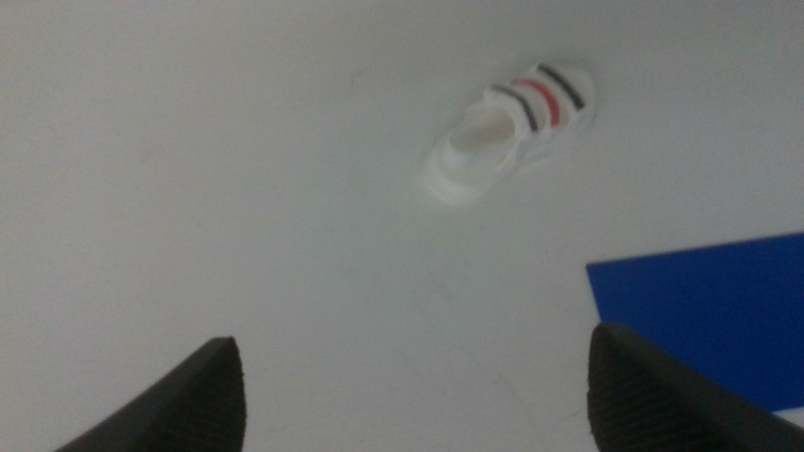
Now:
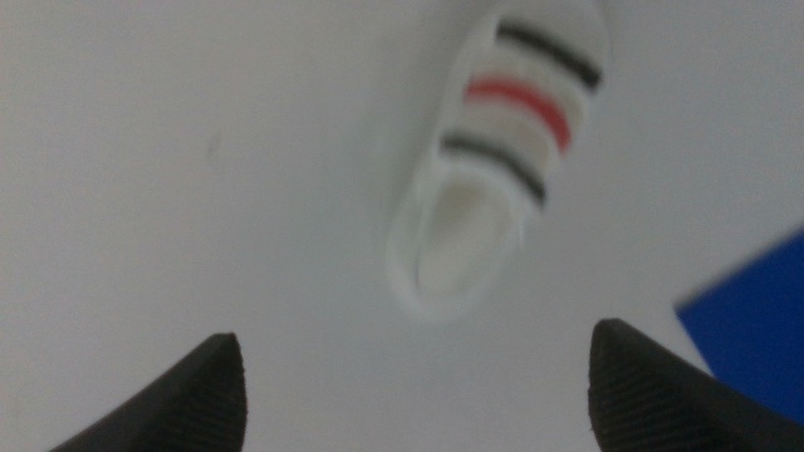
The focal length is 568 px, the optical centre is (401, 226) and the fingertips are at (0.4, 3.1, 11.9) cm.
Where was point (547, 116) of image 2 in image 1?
[551, 105]
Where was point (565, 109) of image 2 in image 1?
[561, 109]
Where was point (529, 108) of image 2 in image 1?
[543, 97]
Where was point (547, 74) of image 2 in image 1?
[557, 91]
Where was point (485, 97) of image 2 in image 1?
[523, 84]
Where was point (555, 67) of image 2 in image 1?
[562, 90]
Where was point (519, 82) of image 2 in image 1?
[542, 84]
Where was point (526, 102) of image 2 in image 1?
[543, 94]
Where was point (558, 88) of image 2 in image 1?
[561, 99]
